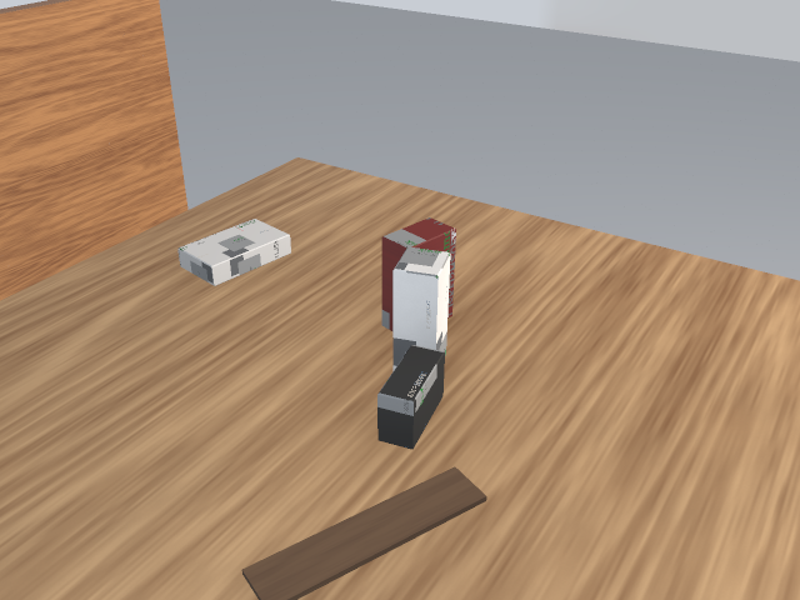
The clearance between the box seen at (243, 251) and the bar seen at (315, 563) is 272 mm.
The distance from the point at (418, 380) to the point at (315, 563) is 123 mm.
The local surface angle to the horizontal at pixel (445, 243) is 90 degrees.
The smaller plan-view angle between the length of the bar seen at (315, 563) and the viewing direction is 56 degrees.
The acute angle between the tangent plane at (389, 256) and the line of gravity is 0 degrees.
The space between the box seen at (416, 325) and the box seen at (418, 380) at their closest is 12 mm.
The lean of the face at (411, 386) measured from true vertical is 90 degrees.
